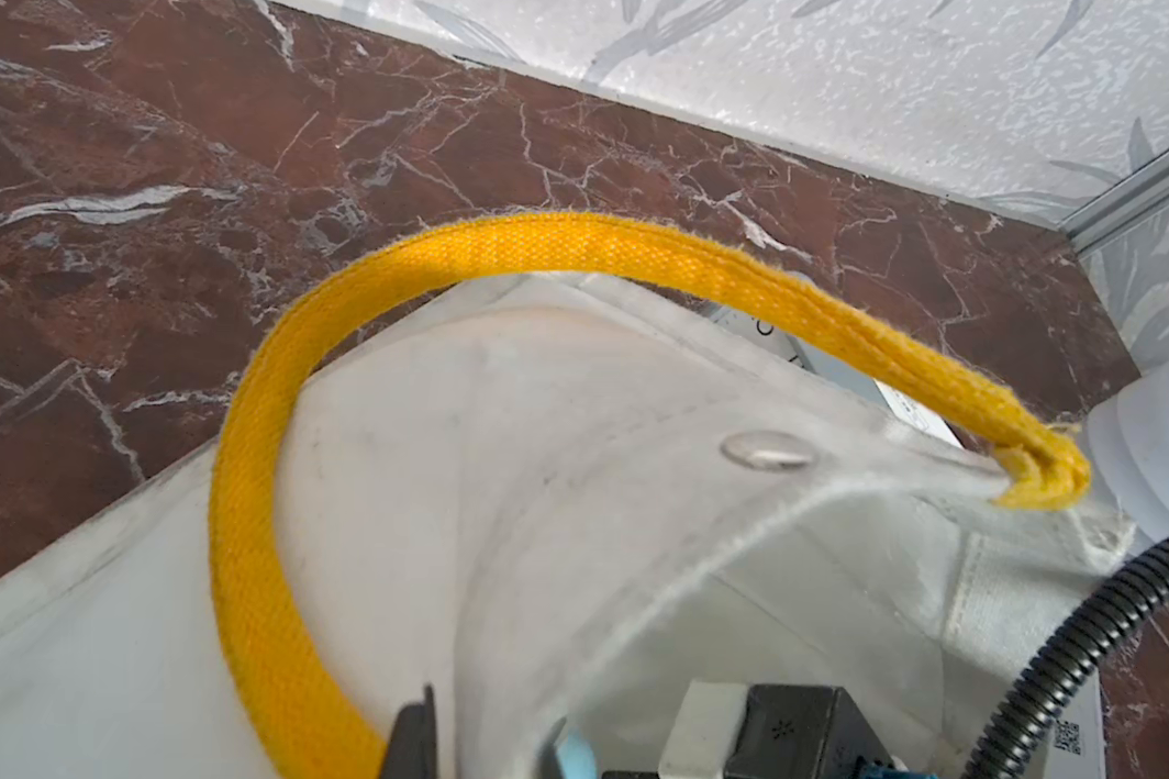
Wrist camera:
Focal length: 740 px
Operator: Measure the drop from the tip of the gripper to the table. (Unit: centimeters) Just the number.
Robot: 24.1
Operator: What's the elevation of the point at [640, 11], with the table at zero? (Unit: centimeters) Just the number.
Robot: 5.1
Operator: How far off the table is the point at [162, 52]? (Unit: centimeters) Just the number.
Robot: 0.0
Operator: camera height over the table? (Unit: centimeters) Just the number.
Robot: 34.1
